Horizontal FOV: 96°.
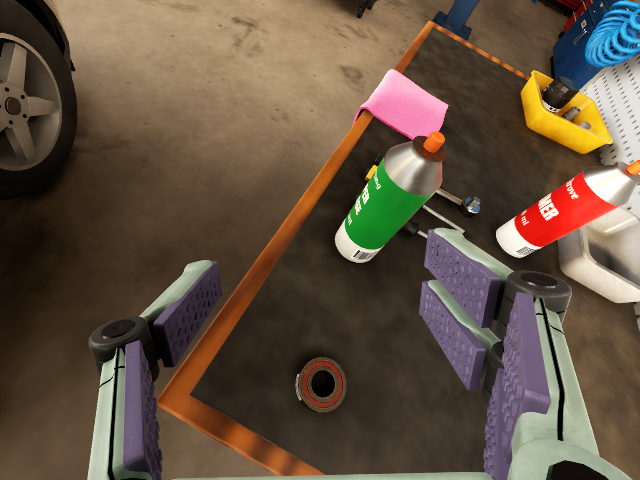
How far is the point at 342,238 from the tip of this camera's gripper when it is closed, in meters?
0.261

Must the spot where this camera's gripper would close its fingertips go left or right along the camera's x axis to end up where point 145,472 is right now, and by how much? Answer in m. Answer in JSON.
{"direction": "left", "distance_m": 0.033}

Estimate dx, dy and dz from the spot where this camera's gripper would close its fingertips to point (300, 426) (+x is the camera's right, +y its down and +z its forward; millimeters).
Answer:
(-21, 170, 166)

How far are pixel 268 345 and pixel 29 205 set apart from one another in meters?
1.394

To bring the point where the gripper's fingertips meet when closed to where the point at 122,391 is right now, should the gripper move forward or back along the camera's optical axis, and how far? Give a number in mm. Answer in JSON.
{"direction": "back", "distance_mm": 63}

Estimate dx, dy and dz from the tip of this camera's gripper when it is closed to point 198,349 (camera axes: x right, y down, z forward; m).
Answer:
(-0.130, 0.096, 0.178)

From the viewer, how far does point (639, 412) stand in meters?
0.419

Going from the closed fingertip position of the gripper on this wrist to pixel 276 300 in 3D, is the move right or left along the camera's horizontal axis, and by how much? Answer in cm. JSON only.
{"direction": "left", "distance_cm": 5.4}

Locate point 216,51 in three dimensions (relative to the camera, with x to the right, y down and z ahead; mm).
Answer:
(-708, -1290, 1982)

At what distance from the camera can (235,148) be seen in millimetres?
1595

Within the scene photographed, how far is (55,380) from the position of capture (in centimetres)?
91.1

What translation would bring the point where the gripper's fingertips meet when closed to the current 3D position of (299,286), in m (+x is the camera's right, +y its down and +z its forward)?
(-0.027, 0.039, 0.242)

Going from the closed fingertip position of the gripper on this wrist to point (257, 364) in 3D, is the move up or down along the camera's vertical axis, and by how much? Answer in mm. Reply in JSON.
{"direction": "down", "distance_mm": 114}

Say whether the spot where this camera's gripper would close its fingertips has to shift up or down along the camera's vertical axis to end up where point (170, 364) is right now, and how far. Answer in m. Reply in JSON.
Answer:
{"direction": "down", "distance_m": 0.021}

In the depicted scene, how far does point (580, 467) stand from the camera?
0.036m

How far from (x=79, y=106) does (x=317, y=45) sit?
1.788 m

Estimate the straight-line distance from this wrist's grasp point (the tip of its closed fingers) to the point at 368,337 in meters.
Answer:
0.262

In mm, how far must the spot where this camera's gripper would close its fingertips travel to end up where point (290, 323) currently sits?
232

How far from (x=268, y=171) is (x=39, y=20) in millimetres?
1015

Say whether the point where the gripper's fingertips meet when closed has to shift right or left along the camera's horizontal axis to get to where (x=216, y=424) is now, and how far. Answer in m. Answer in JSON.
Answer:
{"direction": "left", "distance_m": 0.101}
